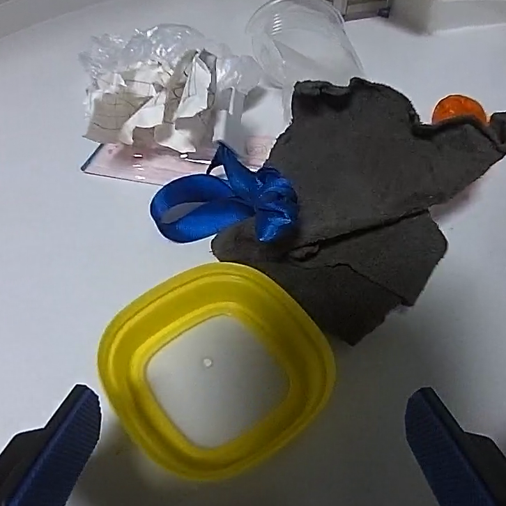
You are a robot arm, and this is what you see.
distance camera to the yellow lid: 0.146 metres
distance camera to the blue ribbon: 0.182 metres
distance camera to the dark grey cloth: 0.160 metres
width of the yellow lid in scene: 0.073 metres
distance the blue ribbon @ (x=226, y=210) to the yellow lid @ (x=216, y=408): 0.084 metres
